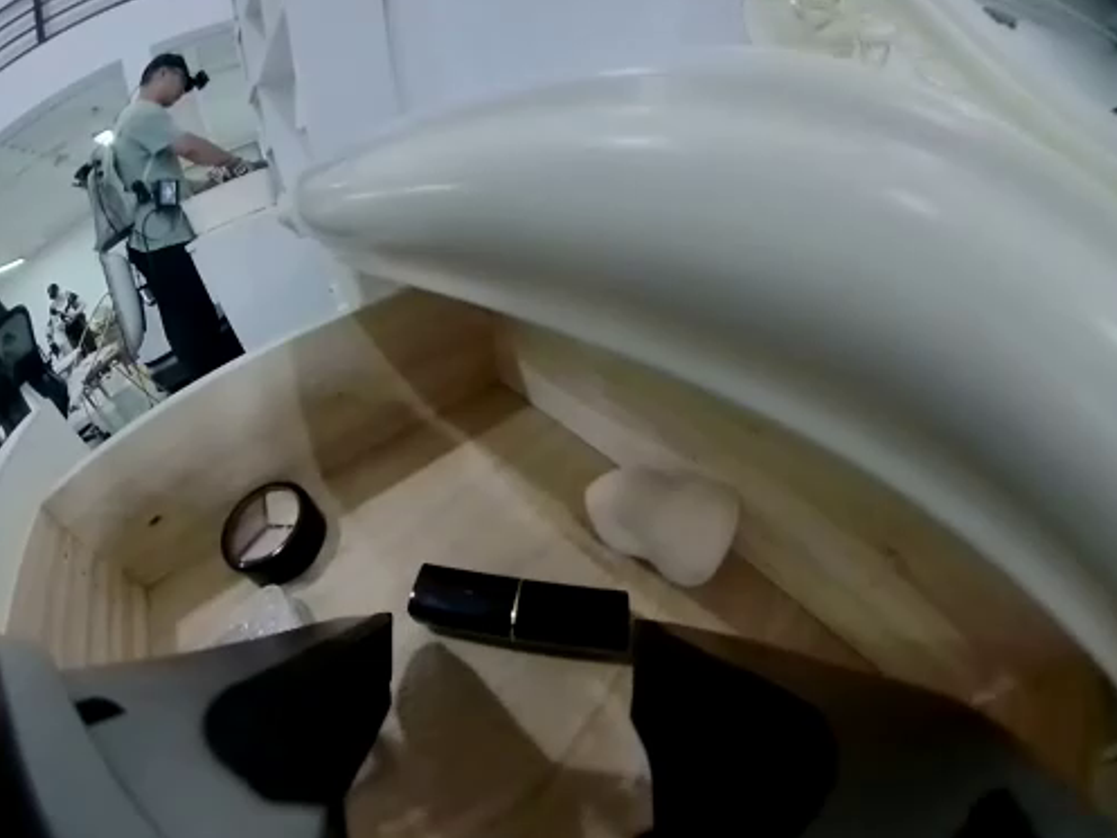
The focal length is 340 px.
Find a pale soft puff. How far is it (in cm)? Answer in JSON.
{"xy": [660, 523], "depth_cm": 11.5}
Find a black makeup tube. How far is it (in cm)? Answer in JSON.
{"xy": [519, 611], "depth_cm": 11.0}
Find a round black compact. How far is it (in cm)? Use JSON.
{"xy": [269, 532], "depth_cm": 13.6}
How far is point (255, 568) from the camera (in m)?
0.12
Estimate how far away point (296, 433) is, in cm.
15.4
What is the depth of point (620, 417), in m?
0.15
